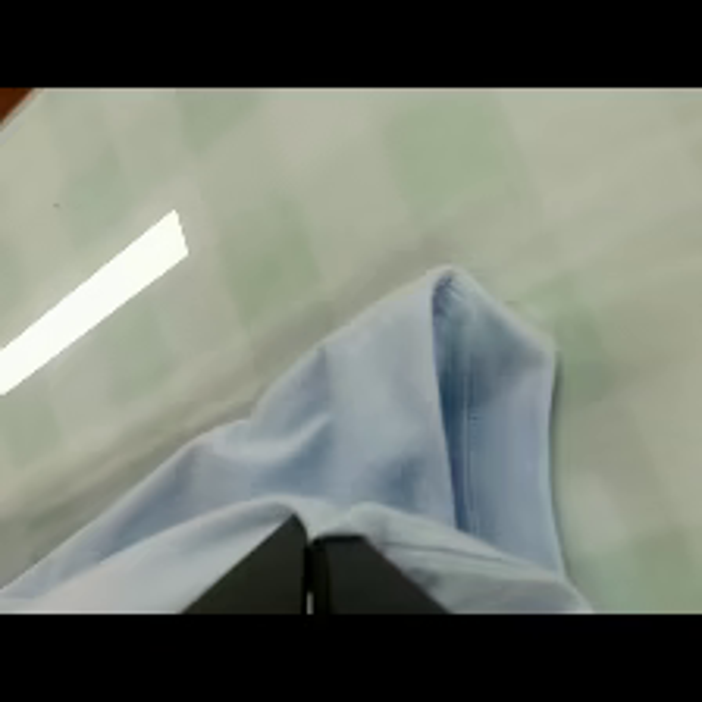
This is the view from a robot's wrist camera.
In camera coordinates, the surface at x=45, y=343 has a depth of 0.337 metres.
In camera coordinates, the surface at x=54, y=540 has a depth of 0.326 metres.
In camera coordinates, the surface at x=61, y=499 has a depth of 0.325 metres.
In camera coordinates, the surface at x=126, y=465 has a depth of 0.302 metres.
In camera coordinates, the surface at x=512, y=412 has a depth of 0.208 metres.
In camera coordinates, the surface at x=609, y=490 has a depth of 0.194 metres.
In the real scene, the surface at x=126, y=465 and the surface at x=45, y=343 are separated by 0.080 metres, point to point.
